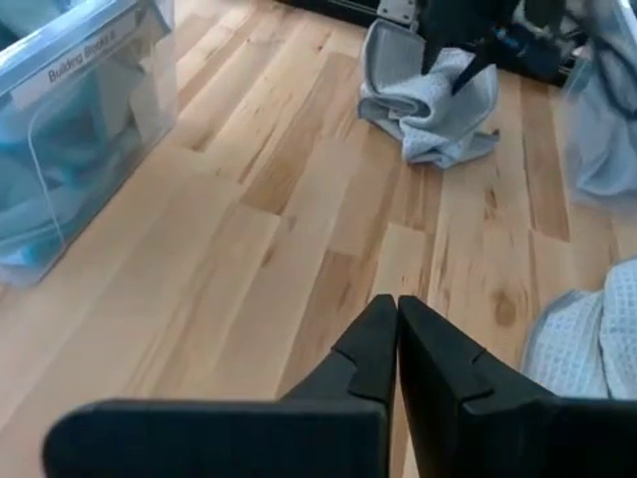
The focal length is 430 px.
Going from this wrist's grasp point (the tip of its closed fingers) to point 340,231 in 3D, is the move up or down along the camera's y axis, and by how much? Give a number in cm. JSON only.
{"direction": "up", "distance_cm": 2.6}

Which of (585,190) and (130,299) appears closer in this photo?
(130,299)

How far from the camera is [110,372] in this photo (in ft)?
0.896

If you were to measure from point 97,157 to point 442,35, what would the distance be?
0.318m

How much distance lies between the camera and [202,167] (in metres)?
0.391

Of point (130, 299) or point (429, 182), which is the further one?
point (429, 182)

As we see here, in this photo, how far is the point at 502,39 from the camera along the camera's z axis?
358 millimetres

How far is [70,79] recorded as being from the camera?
262mm

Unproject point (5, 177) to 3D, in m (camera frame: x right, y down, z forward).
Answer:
(-0.170, -0.034, 0.251)

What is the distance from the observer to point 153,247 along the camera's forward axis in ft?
1.095

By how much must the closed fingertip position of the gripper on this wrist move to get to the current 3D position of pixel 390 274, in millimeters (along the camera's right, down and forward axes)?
(38, 8, 236)

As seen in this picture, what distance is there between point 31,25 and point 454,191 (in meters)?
0.348

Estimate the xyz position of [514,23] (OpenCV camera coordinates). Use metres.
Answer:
(0.169, -0.186, 0.355)

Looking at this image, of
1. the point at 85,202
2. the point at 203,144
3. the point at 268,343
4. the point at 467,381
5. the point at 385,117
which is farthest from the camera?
the point at 385,117

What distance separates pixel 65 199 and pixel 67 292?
0.063 metres

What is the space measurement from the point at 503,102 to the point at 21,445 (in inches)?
22.35

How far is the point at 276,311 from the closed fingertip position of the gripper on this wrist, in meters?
0.212

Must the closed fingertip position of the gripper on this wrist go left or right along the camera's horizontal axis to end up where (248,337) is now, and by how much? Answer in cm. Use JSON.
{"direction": "left", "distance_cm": 6.7}

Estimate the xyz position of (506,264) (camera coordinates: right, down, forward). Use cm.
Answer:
(16.6, 2.3, 36.4)

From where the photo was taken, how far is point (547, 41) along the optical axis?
0.345 metres

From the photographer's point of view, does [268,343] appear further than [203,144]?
No

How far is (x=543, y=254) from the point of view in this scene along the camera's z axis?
37.7cm

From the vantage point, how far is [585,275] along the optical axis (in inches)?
14.46

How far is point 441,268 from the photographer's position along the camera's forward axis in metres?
0.354

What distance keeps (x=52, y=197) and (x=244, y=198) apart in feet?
0.447

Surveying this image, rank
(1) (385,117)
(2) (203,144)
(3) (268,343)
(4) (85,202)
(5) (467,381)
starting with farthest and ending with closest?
(1) (385,117) > (2) (203,144) > (4) (85,202) > (3) (268,343) > (5) (467,381)

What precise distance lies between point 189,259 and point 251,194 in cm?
8.2
